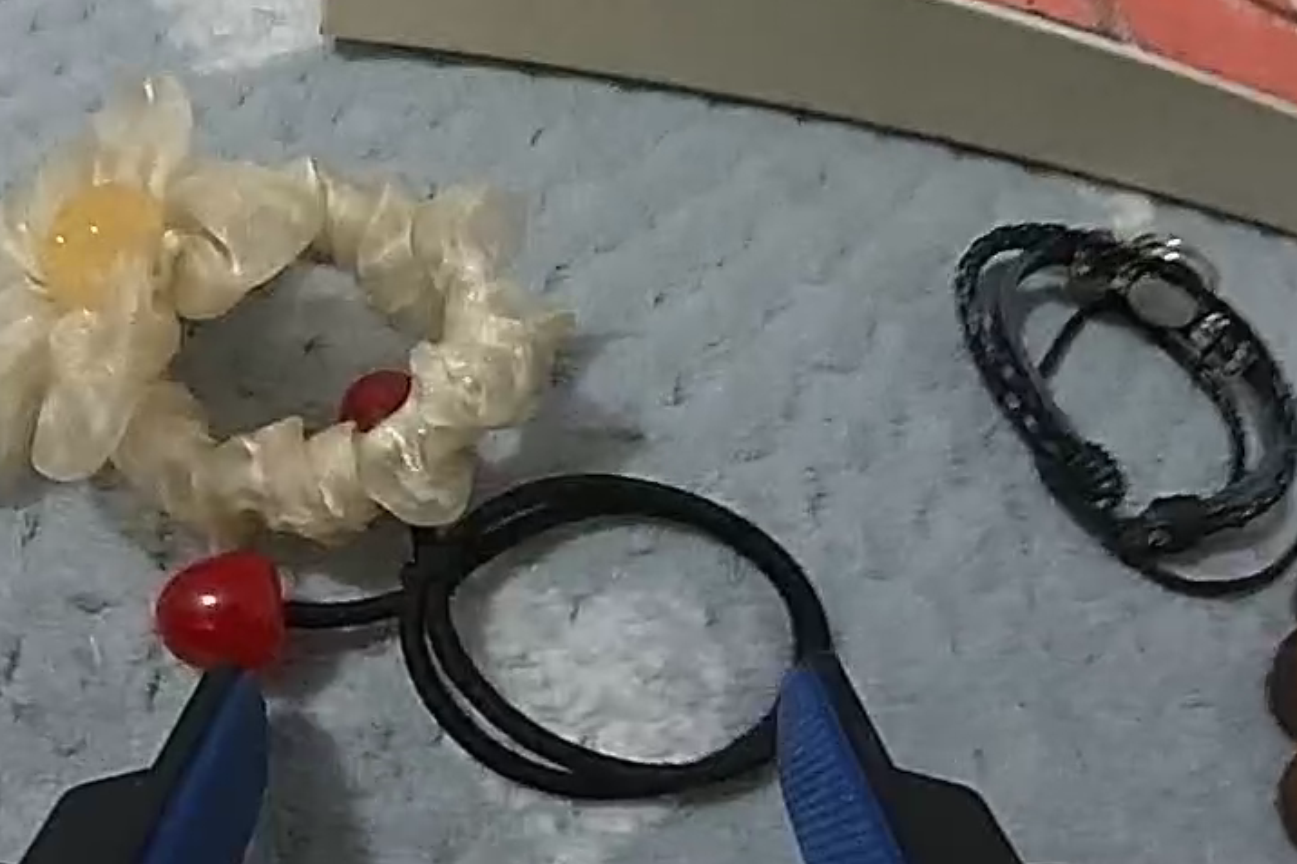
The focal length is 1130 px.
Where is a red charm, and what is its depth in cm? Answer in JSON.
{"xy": [223, 613], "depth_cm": 12.4}
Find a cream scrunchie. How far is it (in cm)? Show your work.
Pixel: (133, 236)
Endpoints: (175, 517), (303, 162)
Apparent size = sqrt((303 - 175)**2 + (517 - 162)**2) = 377 px
Physical size ~ 4.9 cm
Distance from the camera = focal length * physical size / apparent size = 1130 * 4.9 / 377 = 14.7 cm
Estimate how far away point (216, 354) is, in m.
0.158
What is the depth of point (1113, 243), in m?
0.183
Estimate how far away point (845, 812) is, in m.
0.095
